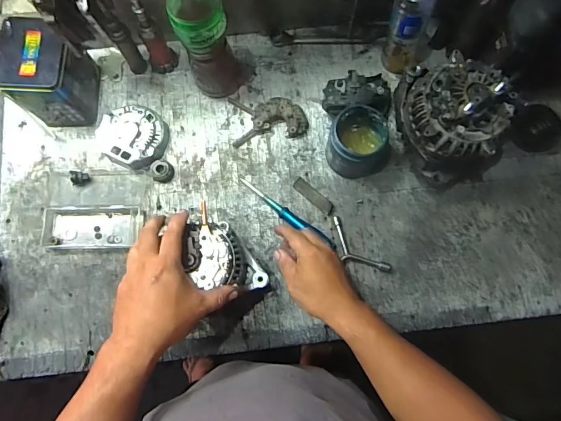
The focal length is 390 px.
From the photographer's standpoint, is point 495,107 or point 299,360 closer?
point 495,107

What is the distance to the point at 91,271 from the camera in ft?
2.210

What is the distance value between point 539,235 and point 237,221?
0.531m

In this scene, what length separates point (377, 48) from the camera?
2.504 ft

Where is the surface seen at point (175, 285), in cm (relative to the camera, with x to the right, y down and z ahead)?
(-12.3, 8.8, 46.4)

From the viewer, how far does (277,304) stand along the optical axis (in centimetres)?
65.1

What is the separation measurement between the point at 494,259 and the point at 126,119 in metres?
0.690

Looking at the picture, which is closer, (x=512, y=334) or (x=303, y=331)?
(x=303, y=331)

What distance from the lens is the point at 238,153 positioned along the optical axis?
71.9cm

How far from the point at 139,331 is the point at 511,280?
0.599m

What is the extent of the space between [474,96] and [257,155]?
361 mm

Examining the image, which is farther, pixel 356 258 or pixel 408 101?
pixel 356 258

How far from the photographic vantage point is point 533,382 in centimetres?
153.5

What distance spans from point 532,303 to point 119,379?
2.096ft

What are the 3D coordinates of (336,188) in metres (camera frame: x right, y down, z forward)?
(0.100, -0.039, 0.702)

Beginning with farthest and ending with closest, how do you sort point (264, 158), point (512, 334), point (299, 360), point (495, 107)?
point (512, 334) > point (299, 360) > point (264, 158) > point (495, 107)

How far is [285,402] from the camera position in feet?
1.241

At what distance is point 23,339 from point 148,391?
0.899 m

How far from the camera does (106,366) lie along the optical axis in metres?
0.412

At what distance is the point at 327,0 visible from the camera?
2.324 feet

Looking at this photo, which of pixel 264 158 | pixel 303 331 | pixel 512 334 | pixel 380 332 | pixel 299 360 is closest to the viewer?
pixel 380 332

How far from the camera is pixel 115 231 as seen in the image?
0.687 metres

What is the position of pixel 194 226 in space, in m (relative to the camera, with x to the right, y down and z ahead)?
(-0.117, 0.022, 0.542)
